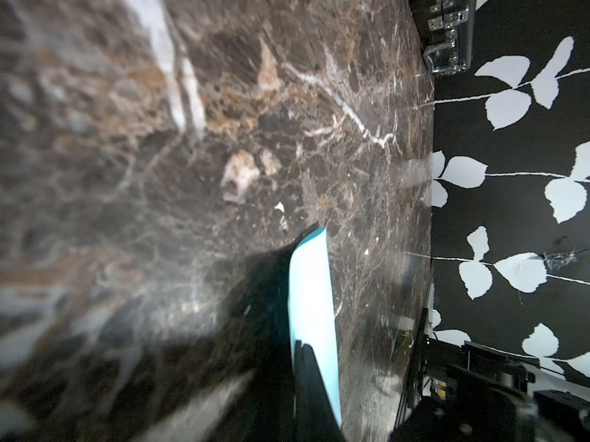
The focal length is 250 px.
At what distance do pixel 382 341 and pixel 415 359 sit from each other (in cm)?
23.2

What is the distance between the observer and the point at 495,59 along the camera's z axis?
0.530m

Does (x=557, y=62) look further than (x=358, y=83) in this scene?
Yes

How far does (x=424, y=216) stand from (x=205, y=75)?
0.494 m

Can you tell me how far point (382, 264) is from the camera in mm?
225

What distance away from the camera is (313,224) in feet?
0.373

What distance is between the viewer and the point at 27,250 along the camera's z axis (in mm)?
39

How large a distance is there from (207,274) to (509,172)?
0.742 metres

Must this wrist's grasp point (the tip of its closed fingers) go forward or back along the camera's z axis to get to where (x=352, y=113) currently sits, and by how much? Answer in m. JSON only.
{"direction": "forward", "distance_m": 0.052}

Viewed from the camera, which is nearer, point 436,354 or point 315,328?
point 315,328

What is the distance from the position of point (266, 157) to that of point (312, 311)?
0.059 metres

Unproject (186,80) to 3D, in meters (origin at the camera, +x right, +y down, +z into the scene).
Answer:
(-0.026, -0.032, 0.059)

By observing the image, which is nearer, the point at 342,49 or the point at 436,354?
the point at 342,49

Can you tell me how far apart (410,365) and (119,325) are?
450 mm

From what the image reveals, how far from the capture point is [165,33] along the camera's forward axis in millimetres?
54

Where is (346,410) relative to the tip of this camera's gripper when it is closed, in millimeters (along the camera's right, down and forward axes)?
(33, 69, 69)

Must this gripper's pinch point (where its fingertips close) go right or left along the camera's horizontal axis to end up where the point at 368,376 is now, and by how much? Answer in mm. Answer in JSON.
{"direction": "right", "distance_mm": 58}

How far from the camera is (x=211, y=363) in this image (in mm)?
70

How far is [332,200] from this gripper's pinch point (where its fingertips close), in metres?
0.070

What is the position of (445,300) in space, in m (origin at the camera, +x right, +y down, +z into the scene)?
(0.447, 0.219, 0.737)

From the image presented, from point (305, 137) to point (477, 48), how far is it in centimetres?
68.1

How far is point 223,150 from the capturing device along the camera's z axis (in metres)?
0.069

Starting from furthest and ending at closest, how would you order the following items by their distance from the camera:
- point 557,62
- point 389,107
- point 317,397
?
point 557,62, point 389,107, point 317,397

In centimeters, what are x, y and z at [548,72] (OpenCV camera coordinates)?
(52.0, -28.6, 49.3)

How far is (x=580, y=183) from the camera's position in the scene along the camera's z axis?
51.5cm

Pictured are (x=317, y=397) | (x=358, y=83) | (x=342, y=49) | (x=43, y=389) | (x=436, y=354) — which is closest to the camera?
(x=43, y=389)

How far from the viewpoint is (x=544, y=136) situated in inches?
20.61
